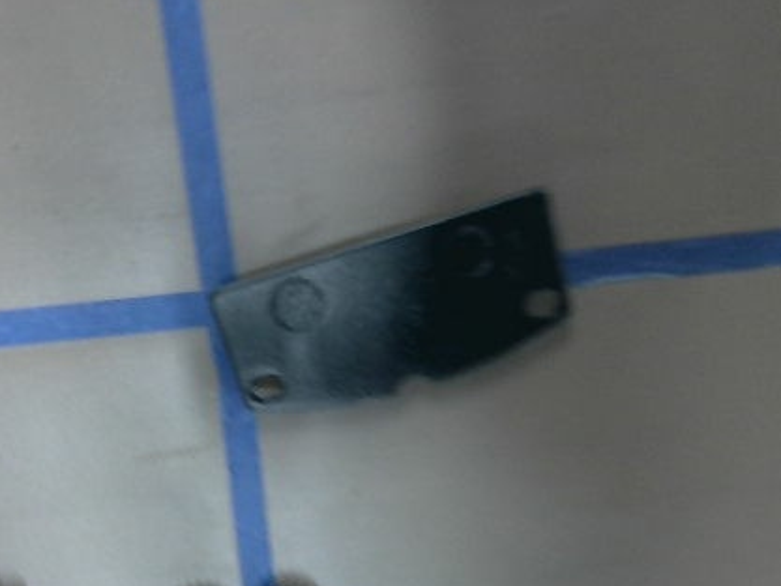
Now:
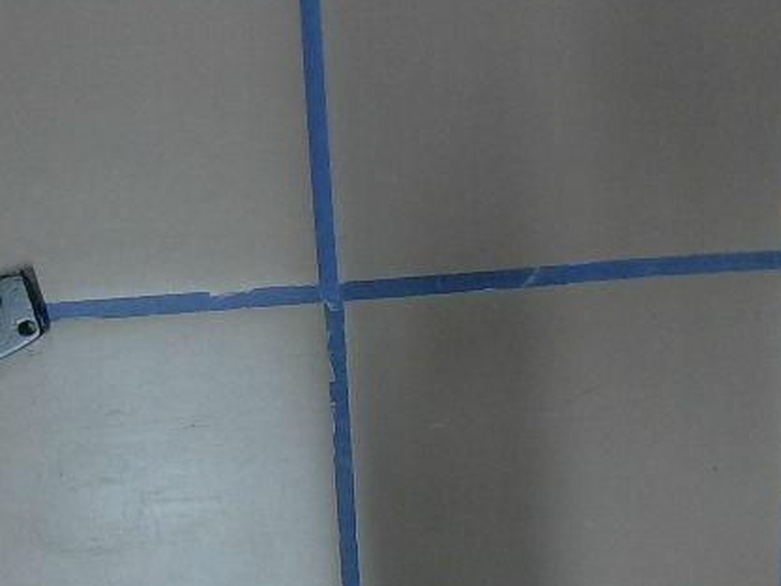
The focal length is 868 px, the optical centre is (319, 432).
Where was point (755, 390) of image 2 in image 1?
out of view
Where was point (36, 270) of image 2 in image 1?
[555, 189]
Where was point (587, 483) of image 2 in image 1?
out of view
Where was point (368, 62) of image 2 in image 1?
out of view
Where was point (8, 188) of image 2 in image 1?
[513, 13]
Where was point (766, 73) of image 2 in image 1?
out of view
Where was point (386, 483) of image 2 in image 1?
out of view
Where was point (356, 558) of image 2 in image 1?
out of view
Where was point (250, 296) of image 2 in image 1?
out of view
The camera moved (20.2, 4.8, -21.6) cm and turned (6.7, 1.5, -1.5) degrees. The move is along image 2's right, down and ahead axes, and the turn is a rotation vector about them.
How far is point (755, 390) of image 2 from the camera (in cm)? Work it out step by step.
In image 1: out of view, so can't triangulate
Estimated depth ≈ 45.8 cm
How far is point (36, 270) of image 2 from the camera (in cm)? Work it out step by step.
In image 1: (555, 189)
Lens distortion: small
Without the rotation = (555, 189) rotated by (-6.7, -1.5, 1.5) degrees = (530, 302)
Disparity in x = 530 - 36 = 494 px
Pixels from centre = 530 - 319 = 211 px
Depth = (focal length · move right - pixels from centre · move ahead) / disparity = (868 · 20.2 - 211 · (-21.6)) / 494 = (17533.6 - (-4557.6)) / 494 = 22091.2 / 494 = 44.7 cm
